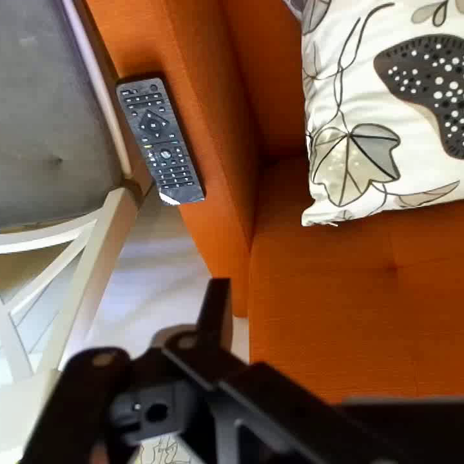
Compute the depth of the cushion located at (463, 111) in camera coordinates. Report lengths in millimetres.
481
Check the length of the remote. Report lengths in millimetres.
154
